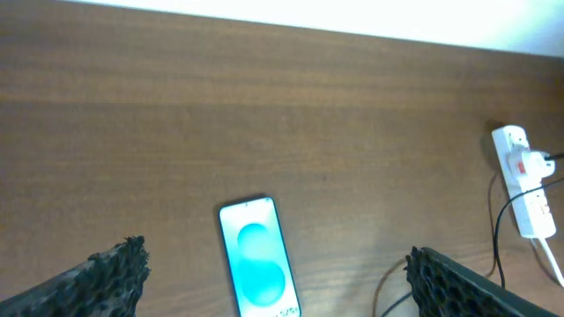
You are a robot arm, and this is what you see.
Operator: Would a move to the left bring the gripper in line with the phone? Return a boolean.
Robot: true
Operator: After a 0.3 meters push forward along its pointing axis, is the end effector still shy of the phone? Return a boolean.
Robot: false
